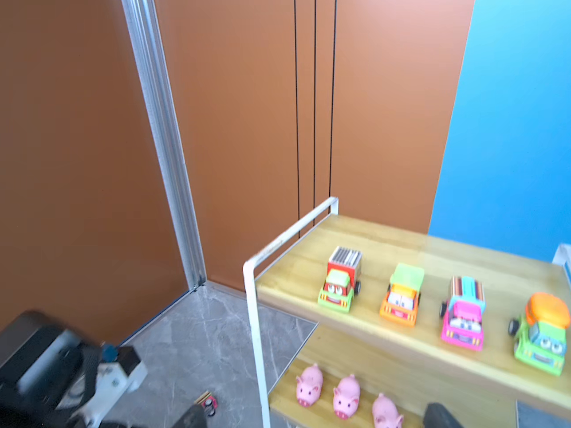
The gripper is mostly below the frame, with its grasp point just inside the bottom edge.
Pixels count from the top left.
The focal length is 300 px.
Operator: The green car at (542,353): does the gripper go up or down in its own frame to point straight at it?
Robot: Down.
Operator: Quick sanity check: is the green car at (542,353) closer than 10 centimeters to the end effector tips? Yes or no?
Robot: No.
